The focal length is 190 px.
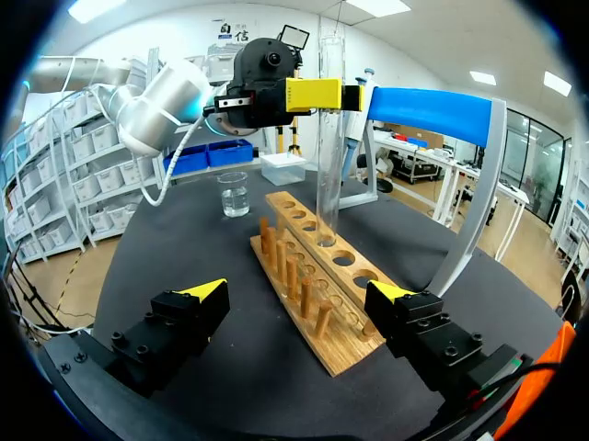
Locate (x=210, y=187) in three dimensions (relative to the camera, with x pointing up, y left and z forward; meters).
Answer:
(0.083, 0.275, 0.559)

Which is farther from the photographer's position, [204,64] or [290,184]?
[204,64]

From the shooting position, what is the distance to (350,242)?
32.6cm

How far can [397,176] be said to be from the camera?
3096mm

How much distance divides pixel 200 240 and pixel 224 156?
1.452m

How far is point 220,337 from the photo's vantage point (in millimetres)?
170

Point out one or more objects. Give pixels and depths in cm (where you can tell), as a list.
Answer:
- glass beaker (235, 193)
- rack (317, 277): 23.7 cm
- tube (329, 148): 13.7 cm

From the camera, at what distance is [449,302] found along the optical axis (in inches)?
7.44

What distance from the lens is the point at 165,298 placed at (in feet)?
0.201

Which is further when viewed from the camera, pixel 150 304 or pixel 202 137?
pixel 202 137

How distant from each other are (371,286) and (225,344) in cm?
16.8

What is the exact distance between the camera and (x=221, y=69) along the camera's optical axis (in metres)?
1.264

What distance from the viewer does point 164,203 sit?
18.43 inches

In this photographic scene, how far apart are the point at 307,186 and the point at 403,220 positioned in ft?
0.908

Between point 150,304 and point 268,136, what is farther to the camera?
point 268,136

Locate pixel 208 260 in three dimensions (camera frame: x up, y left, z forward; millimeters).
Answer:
(-73, 144, 281)

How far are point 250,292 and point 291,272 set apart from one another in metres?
0.082

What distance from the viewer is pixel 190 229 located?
0.356m
